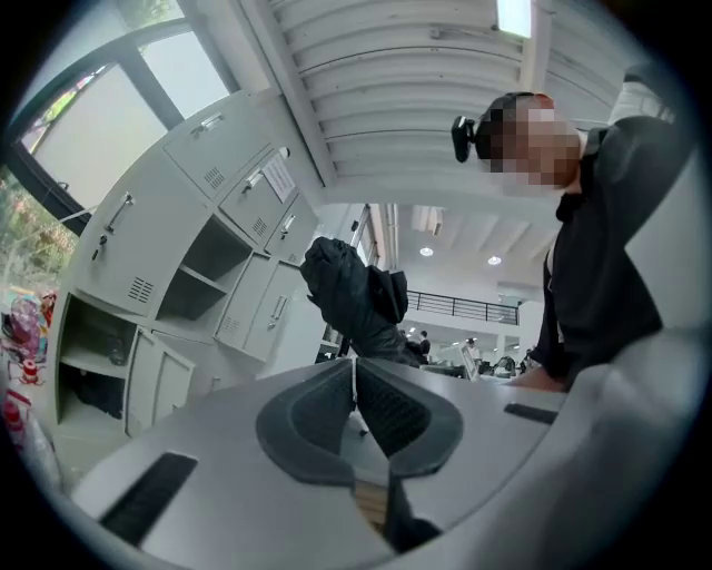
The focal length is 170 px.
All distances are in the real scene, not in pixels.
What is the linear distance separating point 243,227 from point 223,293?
31.7cm

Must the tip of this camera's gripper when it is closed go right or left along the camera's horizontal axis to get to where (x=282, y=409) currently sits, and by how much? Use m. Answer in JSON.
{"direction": "left", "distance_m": 0.037}

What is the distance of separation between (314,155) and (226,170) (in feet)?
4.733

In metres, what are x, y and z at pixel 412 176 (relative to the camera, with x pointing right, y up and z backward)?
(0.649, 1.207, -1.661)

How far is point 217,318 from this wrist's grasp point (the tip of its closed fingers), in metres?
0.817

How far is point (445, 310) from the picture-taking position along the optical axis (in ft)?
19.336

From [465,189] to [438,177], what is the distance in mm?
317

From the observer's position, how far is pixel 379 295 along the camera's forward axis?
0.688 feet

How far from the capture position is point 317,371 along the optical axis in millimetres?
89

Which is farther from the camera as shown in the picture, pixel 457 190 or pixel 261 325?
pixel 457 190

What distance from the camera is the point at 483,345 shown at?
4983 millimetres

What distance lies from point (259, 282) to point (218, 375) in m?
0.465

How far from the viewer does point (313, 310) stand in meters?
1.211

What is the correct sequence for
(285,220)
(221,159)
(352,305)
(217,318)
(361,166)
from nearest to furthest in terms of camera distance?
(352,305) < (221,159) < (217,318) < (285,220) < (361,166)

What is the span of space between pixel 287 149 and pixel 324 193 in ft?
4.150

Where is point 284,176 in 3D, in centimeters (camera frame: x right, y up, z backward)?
(-37.6, 56.7, -76.8)

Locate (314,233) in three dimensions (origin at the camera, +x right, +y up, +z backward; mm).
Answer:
(-288, 352, -1145)

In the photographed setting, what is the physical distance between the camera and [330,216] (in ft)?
7.459

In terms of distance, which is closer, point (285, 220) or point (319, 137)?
point (285, 220)

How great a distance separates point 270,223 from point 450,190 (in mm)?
1740

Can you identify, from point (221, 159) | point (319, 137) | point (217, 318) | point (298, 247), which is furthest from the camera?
point (319, 137)

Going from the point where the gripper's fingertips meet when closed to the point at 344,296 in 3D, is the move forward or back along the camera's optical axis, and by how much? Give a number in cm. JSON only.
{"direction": "forward", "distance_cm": 8.9}

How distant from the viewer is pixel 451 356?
0.232m

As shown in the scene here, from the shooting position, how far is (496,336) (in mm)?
4839

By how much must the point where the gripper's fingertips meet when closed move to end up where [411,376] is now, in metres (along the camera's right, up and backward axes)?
(0.022, 0.003, 0.029)

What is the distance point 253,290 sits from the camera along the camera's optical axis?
2.154ft

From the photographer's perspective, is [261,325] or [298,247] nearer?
[261,325]
